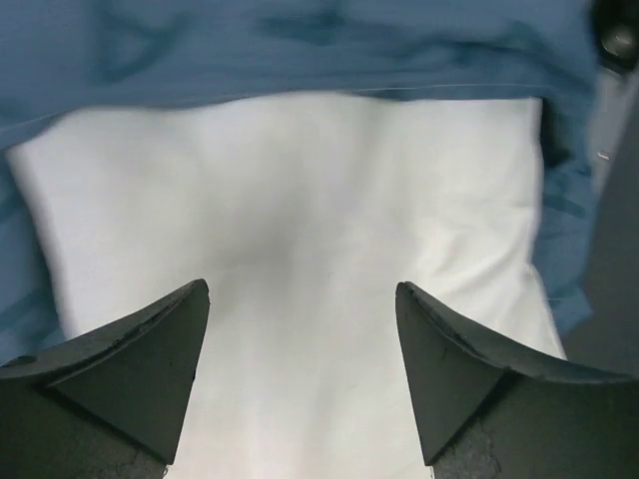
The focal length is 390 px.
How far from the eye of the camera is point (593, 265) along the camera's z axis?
381mm

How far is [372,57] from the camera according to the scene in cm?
23.4

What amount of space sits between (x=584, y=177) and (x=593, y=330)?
152mm

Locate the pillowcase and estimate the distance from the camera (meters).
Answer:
(301, 41), 0.219 meters

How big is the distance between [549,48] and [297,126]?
16.8cm

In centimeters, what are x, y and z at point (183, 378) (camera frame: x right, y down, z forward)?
(-4.2, 4.2, 12.1)

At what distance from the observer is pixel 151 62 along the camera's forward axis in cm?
20.2

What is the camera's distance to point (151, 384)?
3.82 inches

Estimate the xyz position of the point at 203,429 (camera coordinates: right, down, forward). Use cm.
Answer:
(-7.2, 11.5, 23.9)

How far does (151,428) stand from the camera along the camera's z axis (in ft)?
0.320

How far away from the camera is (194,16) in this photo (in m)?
0.198

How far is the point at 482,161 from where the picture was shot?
27.5 cm

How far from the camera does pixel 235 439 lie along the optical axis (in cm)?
24.5

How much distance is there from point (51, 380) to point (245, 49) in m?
0.197

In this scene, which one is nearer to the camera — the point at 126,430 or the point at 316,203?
the point at 126,430

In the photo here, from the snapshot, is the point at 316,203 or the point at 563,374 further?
the point at 316,203

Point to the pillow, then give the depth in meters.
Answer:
[301, 200], 0.245 meters

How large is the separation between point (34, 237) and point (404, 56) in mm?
237

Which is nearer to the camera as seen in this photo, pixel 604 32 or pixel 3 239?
pixel 3 239
